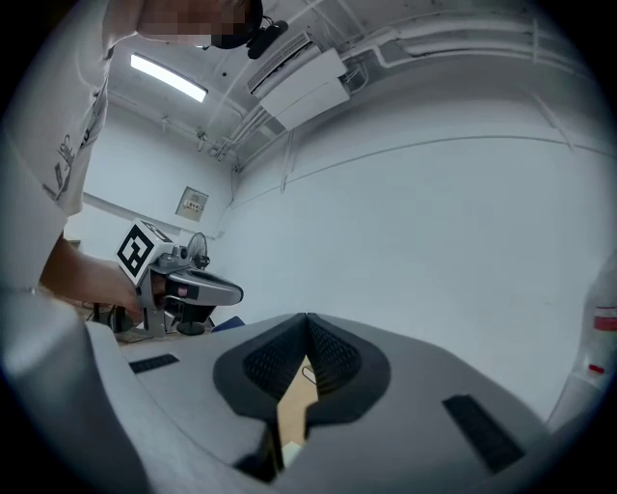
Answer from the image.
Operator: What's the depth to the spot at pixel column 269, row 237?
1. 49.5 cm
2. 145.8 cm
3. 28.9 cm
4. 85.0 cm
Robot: 2. 145.8 cm
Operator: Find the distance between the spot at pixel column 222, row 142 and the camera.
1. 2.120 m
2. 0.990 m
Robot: 1. 2.120 m
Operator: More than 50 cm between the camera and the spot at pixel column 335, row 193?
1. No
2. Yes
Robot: 2. Yes
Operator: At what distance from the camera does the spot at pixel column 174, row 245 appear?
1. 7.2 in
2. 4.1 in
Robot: 1. 7.2 in
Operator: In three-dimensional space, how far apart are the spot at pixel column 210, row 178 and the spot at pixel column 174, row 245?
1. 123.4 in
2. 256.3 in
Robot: 1. 123.4 in
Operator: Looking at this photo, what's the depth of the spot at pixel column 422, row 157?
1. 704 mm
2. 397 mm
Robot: 1. 704 mm
